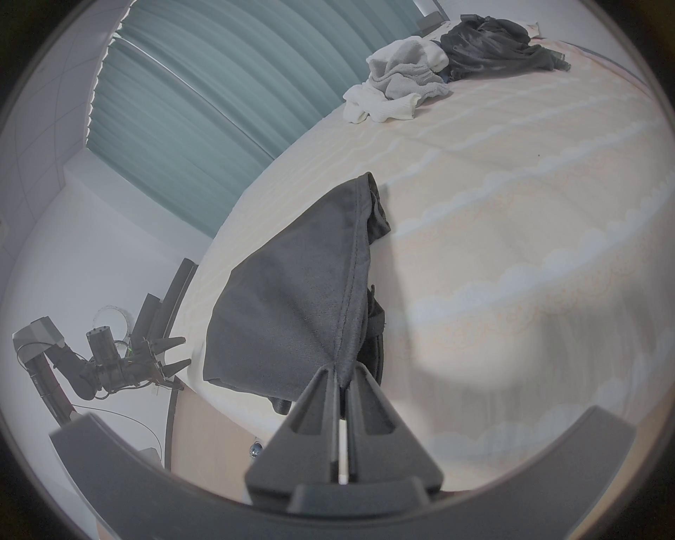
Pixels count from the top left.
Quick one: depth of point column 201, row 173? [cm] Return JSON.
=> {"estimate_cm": 153.5}
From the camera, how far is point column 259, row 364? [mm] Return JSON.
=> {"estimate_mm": 143}
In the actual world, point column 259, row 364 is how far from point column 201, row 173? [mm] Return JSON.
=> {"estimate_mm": 2272}
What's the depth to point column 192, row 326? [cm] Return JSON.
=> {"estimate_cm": 45.9}
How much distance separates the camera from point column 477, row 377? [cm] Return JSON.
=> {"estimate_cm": 6.7}
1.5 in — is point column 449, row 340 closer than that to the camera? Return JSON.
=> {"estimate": false}
